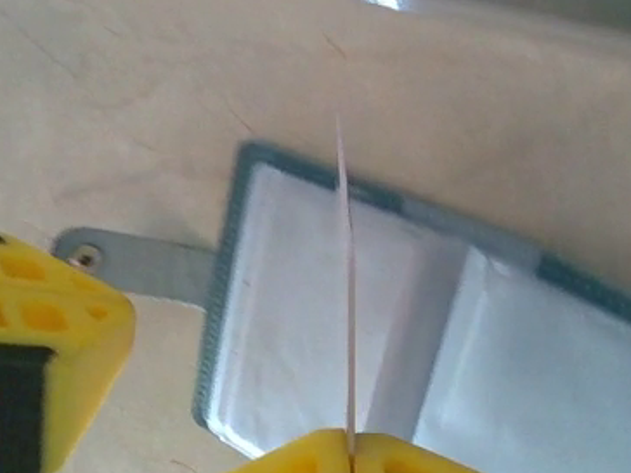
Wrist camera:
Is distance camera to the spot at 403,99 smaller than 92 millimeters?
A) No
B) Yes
A) No
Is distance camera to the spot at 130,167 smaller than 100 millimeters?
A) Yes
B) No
B) No
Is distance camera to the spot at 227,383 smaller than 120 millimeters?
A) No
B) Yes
A) No
